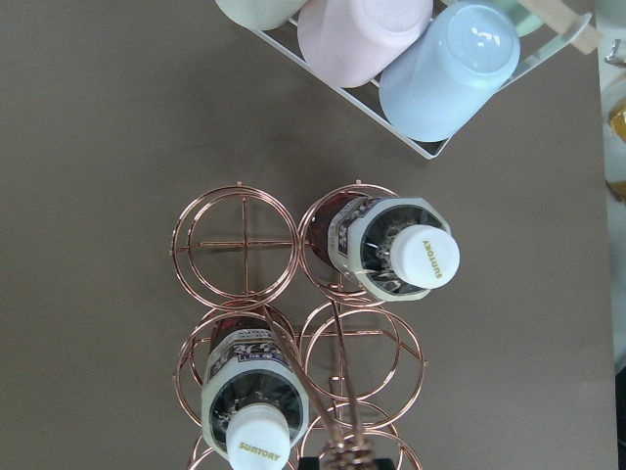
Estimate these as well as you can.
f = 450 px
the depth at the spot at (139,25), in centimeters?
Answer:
approx. 41.9 cm
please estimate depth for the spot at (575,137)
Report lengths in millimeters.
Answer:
approx. 446 mm
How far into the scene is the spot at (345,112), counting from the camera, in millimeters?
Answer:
approx. 432 mm
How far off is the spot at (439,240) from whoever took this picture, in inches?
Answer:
approx. 9.4 in
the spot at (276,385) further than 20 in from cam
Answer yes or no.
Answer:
no
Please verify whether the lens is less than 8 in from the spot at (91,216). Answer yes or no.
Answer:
no
